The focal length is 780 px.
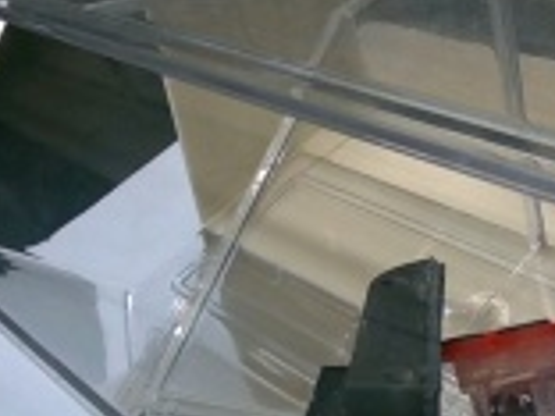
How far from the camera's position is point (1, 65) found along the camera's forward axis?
26.0 centimetres

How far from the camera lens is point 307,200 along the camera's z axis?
0.998 ft

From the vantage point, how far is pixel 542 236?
24.5cm

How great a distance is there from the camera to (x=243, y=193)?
32.2cm

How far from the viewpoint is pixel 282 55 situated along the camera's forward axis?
0.102 m

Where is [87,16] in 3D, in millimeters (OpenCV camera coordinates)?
(-26, -27, 124)

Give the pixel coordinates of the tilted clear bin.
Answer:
(140,336)

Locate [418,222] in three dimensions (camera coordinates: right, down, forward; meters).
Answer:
(0.050, 0.005, 0.273)

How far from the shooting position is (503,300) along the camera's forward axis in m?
0.232

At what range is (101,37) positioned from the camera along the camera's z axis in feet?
0.365

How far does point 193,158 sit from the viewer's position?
305mm
